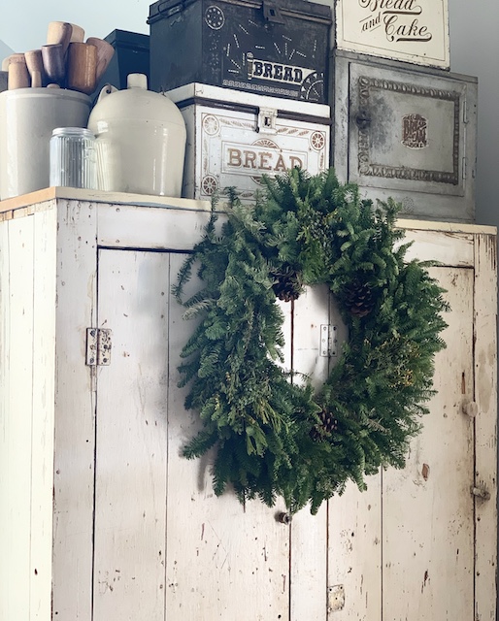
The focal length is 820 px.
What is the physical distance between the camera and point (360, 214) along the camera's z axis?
63.1 inches

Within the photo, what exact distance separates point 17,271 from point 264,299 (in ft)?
1.58

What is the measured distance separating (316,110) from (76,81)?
0.52 meters

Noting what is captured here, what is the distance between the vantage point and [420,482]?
1.84 meters

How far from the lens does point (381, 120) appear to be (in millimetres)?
1911

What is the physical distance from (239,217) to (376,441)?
0.51 m

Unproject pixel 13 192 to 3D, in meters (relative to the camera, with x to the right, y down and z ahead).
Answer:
(-0.48, -0.24, 1.66)

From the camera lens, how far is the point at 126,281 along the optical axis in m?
1.48

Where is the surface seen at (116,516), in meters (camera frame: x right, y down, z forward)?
(-0.24, 0.37, 1.48)

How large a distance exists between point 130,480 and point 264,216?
21.5 inches

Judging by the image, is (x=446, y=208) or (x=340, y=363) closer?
(x=340, y=363)

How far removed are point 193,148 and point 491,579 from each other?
1.22 m

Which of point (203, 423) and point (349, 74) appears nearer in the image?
point (203, 423)

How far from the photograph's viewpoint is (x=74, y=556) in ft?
4.70

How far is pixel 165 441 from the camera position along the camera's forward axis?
1.53m

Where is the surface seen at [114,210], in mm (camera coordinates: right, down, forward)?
(-243, -181, 1468)

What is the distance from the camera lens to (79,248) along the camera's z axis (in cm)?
143

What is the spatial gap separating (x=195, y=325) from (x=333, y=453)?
356mm

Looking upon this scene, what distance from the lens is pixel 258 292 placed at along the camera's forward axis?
4.90 feet

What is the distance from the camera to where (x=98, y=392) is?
57.2 inches
